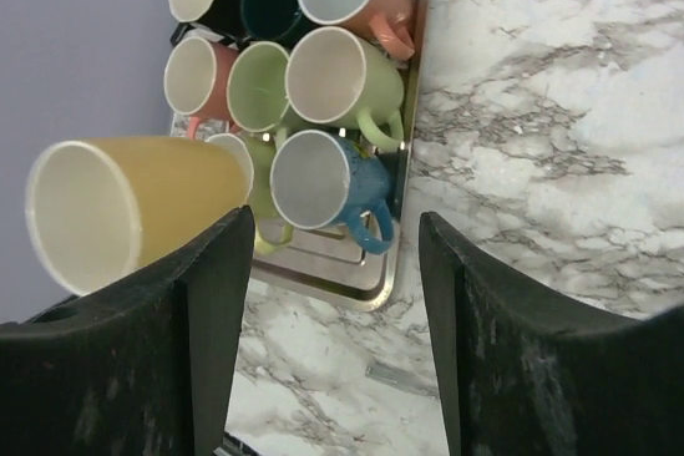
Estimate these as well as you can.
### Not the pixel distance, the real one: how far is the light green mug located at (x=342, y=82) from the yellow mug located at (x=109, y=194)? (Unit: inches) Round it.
9 in

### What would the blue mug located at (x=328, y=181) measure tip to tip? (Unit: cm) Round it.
11 cm

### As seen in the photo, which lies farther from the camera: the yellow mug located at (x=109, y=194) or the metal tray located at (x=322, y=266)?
the metal tray

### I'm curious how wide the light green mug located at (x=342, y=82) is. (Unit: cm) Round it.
7 cm

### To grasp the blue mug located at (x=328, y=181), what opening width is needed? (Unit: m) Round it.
0.07 m

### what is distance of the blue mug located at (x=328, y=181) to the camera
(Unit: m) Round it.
0.48 m

